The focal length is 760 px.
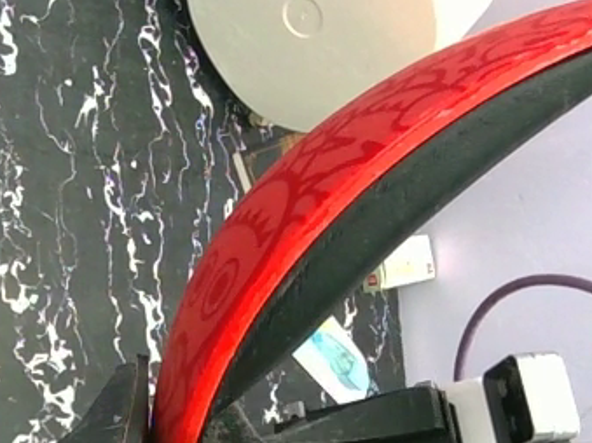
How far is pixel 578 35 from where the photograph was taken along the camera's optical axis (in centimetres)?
10.5

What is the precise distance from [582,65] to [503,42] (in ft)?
0.04

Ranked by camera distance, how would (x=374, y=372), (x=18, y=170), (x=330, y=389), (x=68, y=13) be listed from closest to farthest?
(x=18, y=170)
(x=68, y=13)
(x=330, y=389)
(x=374, y=372)

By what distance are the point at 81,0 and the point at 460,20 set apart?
0.32 metres

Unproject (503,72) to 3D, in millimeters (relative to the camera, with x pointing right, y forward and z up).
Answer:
(26, 102, 19)

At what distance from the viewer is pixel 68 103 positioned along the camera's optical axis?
62.5 cm

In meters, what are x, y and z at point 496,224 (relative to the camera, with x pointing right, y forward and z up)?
(0.230, 0.929, -0.005)

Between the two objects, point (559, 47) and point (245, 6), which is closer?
point (559, 47)

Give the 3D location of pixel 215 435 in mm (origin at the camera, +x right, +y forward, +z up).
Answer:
(-11, 100, -29)

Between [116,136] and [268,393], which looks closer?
[116,136]

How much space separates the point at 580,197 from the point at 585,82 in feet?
2.67

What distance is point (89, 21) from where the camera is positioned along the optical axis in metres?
0.66

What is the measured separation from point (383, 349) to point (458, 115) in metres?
0.84

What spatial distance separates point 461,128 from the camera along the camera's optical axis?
0.336 feet

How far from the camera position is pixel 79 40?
2.124 feet

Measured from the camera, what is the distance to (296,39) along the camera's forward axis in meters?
0.69

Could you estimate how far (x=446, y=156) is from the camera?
10.4 centimetres

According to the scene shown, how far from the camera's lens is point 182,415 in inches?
4.02

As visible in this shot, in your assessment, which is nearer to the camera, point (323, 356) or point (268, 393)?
point (268, 393)

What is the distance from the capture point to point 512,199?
3.023 feet

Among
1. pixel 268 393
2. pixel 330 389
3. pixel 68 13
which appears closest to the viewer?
pixel 68 13

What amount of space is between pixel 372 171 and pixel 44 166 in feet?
1.77

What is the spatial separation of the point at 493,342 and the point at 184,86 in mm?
469
